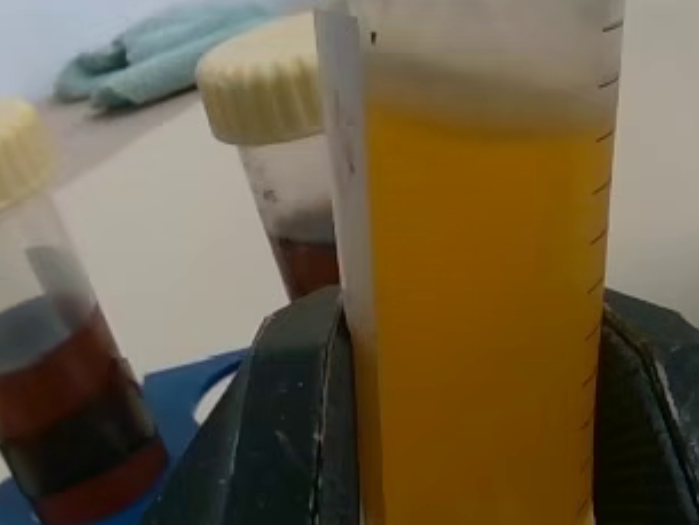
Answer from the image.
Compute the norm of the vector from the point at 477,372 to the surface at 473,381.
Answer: Estimated: 0.1 centimeters.
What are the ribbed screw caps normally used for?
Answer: Sealing the tubes
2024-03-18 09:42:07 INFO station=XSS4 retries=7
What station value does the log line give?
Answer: XSS4
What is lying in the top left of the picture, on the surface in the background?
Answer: It is a crumpled pale blue-green cloth.
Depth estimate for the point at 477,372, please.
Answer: Depth: 7.7 centimeters.
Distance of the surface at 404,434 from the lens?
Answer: I'd say 8.2 centimeters.
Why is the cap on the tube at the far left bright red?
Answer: The cap on that tube is actually pale yellow, not bright red.
